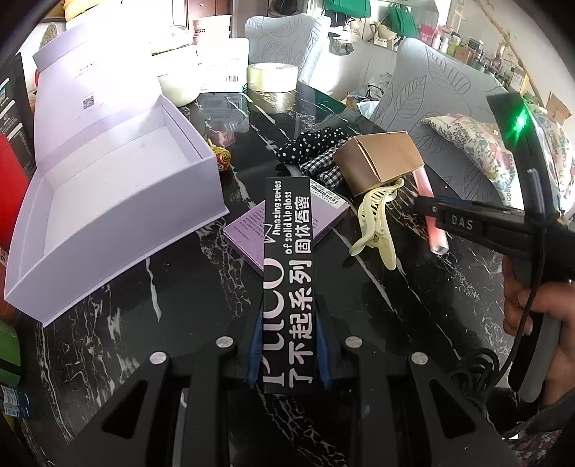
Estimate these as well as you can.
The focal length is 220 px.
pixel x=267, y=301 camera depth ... 10.3 cm
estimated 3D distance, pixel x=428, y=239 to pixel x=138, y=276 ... 25.5 cm
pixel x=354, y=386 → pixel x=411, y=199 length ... 20.9 cm
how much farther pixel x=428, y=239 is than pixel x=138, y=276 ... 4.1 cm
